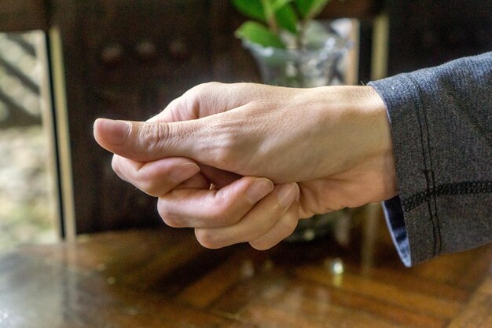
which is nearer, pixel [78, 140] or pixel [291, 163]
pixel [291, 163]
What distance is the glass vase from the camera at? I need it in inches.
32.6 in
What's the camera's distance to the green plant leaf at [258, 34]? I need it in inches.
32.0 in
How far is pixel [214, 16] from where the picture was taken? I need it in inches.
33.1 in
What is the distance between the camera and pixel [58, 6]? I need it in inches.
30.2 in
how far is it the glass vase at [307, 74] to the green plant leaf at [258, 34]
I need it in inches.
2.3 in
